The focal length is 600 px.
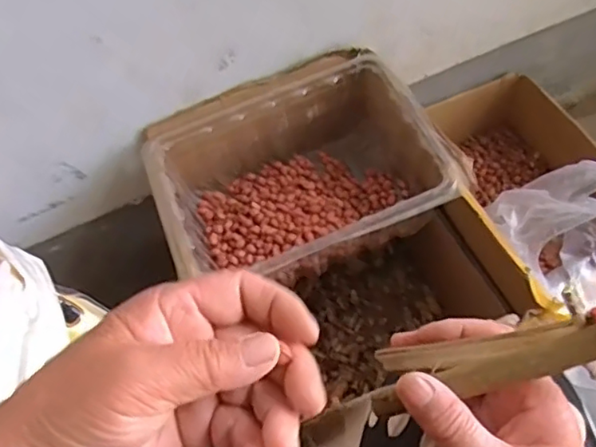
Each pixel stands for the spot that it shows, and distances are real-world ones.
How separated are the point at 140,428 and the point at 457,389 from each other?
0.15 m

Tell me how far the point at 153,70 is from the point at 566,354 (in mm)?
552

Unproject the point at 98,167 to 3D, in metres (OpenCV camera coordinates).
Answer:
(-0.248, -0.070, 0.748)

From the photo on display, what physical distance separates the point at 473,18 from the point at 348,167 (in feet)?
0.91

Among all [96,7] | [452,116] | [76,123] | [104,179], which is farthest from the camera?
[452,116]

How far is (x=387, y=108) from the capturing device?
29.45 inches

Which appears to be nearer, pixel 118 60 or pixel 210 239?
pixel 118 60

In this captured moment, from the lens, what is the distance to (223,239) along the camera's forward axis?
0.76 m

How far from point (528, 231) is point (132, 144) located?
467mm

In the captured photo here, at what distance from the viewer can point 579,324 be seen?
272 millimetres

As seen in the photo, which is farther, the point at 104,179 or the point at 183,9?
the point at 104,179

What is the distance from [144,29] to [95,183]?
0.720ft

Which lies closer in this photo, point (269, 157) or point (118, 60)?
point (118, 60)

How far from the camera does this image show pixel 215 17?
672 millimetres

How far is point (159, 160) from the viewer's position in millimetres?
718

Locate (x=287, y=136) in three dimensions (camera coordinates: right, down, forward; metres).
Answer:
(-0.014, -0.115, 0.791)

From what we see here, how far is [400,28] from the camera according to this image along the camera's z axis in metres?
0.81

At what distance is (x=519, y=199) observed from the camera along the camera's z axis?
0.66 meters

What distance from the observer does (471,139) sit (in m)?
1.01

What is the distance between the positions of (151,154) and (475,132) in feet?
1.84

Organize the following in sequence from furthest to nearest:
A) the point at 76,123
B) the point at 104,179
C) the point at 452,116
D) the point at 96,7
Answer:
the point at 452,116 > the point at 104,179 > the point at 76,123 > the point at 96,7

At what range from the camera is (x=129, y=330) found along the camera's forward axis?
0.25 metres

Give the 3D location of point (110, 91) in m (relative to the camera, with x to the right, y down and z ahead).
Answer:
(-0.212, -0.149, 0.680)
